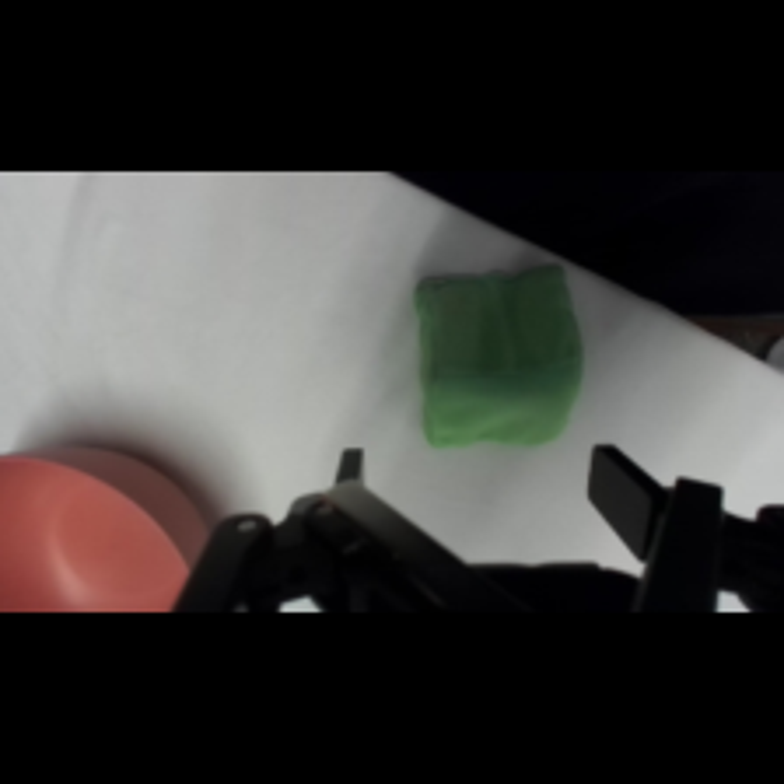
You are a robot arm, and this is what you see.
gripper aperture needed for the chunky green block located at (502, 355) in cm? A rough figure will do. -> Approx. 8 cm
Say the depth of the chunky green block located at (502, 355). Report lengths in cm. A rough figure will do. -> Approx. 20 cm
